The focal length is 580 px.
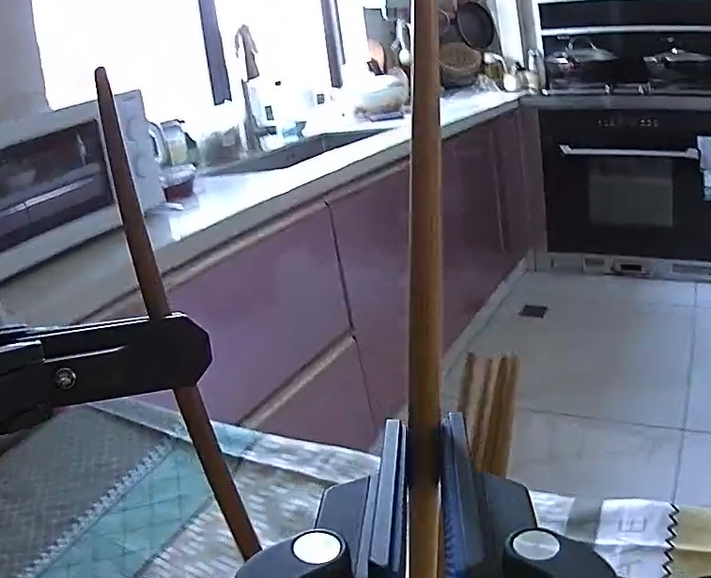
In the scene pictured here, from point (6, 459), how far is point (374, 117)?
5.934ft

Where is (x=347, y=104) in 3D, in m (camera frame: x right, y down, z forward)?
(-0.042, -0.719, 2.181)

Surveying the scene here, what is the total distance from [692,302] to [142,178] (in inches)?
78.63

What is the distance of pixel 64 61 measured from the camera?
1337mm

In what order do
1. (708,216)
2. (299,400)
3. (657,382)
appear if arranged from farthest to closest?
(708,216) > (657,382) > (299,400)

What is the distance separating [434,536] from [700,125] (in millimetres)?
2317

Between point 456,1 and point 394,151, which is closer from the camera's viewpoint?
point 394,151

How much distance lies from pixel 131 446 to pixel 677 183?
222.0 centimetres

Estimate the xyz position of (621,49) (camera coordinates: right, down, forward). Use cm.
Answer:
(113.3, -105.6, 216.5)

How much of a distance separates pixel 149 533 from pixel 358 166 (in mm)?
1060

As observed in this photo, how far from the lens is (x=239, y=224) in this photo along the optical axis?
1.026m

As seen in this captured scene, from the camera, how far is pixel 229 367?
3.378ft

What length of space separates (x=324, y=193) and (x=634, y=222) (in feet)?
5.148

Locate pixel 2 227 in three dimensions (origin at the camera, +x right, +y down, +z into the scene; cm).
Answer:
(-59.1, -10.1, 82.7)

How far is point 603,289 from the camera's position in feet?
7.395

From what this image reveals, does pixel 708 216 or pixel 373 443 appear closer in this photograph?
pixel 373 443

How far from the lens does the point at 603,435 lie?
1463mm

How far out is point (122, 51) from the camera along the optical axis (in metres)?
1.497

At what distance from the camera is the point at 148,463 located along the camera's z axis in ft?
1.627

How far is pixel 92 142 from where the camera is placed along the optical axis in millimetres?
950

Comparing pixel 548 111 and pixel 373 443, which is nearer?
pixel 373 443

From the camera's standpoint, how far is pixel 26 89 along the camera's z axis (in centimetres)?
113.7

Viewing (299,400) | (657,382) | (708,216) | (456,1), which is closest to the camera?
(299,400)
